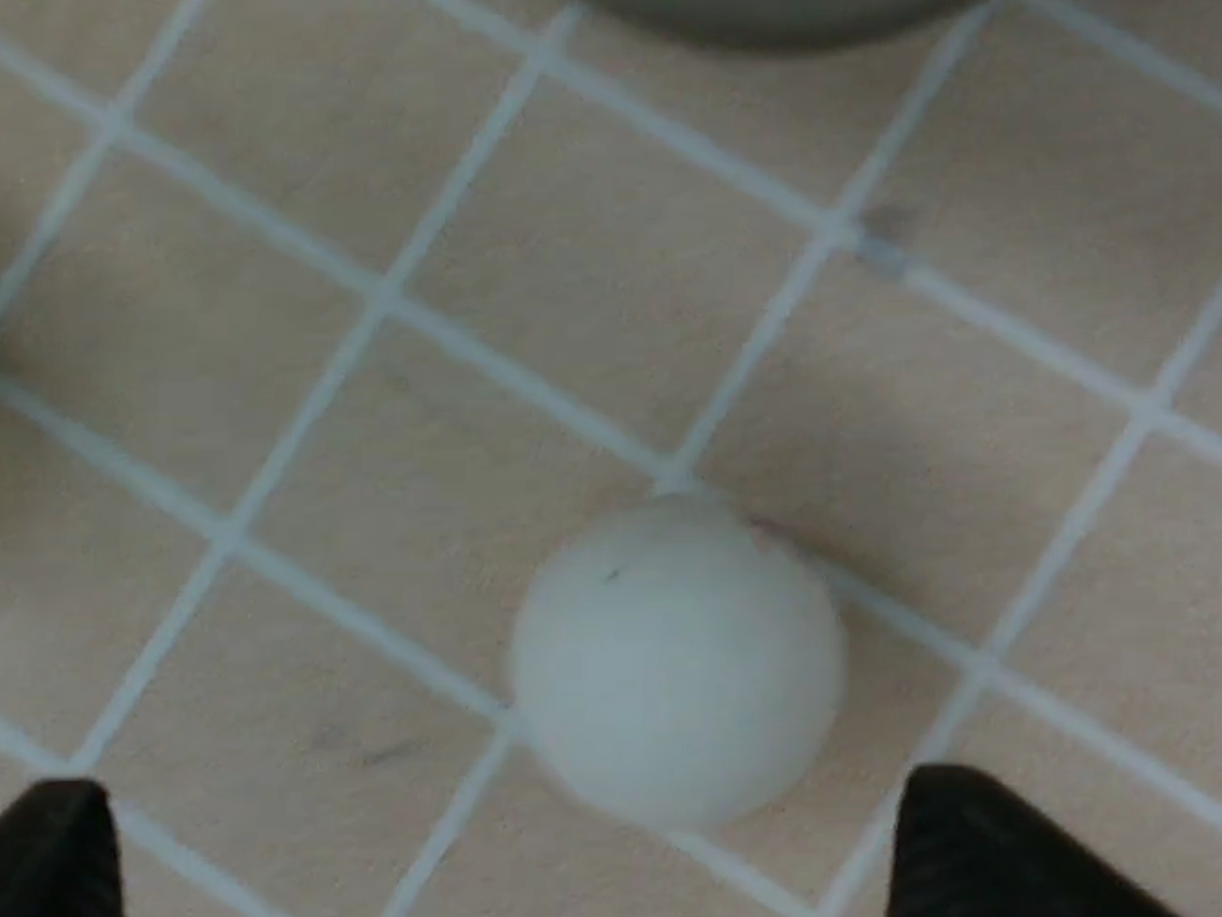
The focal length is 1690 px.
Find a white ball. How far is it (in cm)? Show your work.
Position in the image: (675, 629)
Edge pixels: (530, 587), (820, 746)
Apparent size = √((820 − 530)² + (746 − 587)²) = 331 px
Real size ≈ 3.8 cm
Depth = focal length × real size / apparent size = 1690 × 3.8 / 331 = 19.4 cm
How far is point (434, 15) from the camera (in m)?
0.238
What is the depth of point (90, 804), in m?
0.110
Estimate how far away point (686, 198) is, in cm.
23.2
